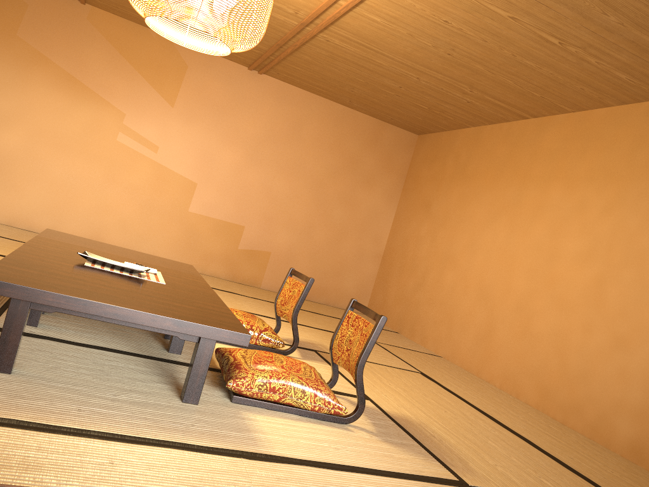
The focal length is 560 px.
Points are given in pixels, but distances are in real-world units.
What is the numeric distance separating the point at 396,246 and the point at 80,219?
3787mm

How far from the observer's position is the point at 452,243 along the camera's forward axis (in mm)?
6104

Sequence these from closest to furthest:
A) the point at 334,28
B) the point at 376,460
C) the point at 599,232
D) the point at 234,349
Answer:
the point at 376,460
the point at 234,349
the point at 599,232
the point at 334,28

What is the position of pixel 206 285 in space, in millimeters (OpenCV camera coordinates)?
(-690, 181, 3297)

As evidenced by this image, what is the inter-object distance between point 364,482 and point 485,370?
332 centimetres

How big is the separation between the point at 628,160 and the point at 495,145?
5.70 ft

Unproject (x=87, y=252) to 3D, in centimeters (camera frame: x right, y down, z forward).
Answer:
(-125, -1, 296)

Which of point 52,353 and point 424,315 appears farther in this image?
point 424,315

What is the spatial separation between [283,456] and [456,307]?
3.97m

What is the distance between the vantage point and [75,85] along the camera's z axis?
19.8ft

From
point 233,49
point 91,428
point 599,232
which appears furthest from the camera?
point 599,232

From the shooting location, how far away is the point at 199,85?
6.47 meters

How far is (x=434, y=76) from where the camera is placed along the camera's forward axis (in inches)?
199

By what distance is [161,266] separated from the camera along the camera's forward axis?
3580mm

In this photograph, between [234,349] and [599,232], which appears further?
[599,232]

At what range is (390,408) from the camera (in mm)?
3196

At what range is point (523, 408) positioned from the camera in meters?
4.32

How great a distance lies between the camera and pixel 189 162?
257 inches

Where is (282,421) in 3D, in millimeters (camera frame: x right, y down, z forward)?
(-181, 727, 2452)

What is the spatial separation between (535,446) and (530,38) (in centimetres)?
262

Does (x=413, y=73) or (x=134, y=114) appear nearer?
(x=413, y=73)

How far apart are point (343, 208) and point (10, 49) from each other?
13.4 feet

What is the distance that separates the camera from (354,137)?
7190mm
